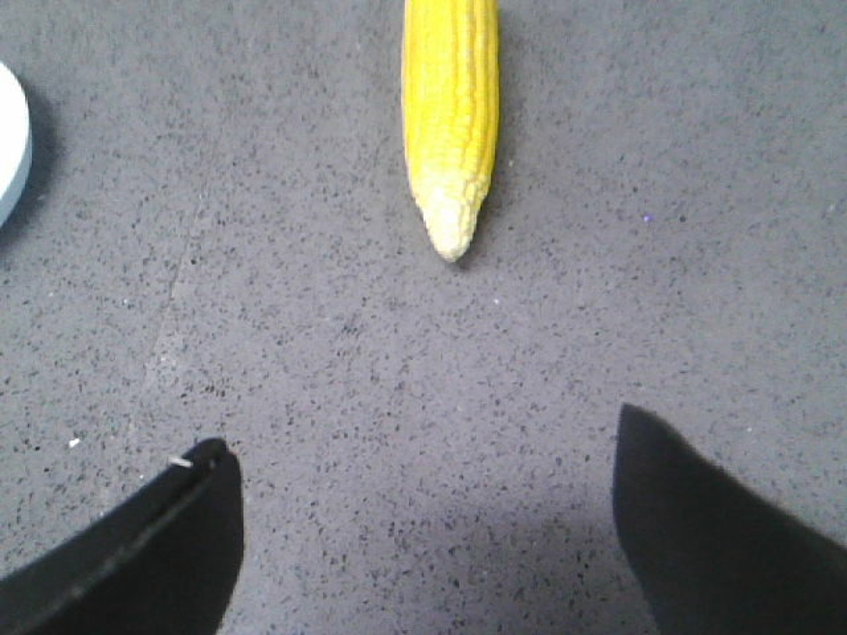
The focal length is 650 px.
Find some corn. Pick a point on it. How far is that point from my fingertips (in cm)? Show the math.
Where the fingertips would meet: pixel (436, 480), depth ≈ 11.7 cm
Corn: pixel (451, 91), depth ≈ 30.1 cm
Ahead = object depth − fingertip depth = 30.1 − 11.7 = 18.4 cm
Right of the fingertips ≈ 1.2 cm
Down from the fingertips ≈ -12.9 cm
Straight-line distance = √(ahead² + right² + down²) = √(18.4² + 1.2² + (-12.9)²) = 22.5 cm
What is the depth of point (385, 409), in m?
0.273
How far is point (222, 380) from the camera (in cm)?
28.0
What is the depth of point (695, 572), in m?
0.089
